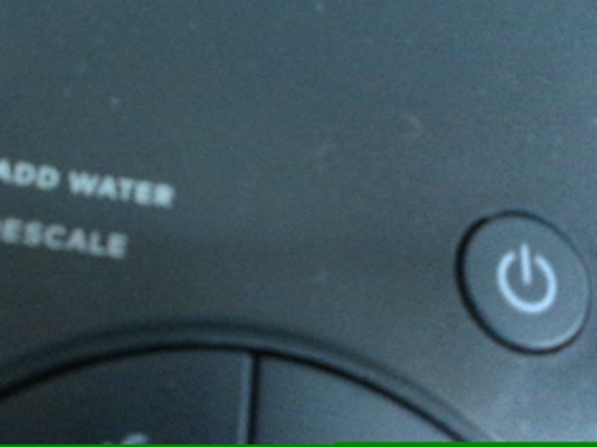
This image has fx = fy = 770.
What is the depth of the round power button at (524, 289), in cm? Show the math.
Actual size ~ 1.1 cm
Opposite edges: (524, 218), (524, 349)
Size in the image = 349 - 218 = 131 px
Distance = focal length * actual size / size in the image = 770 * 1.1 / 131 = 6.5 cm
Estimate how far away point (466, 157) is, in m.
0.071
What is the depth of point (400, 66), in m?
0.073
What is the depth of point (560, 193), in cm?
7.1
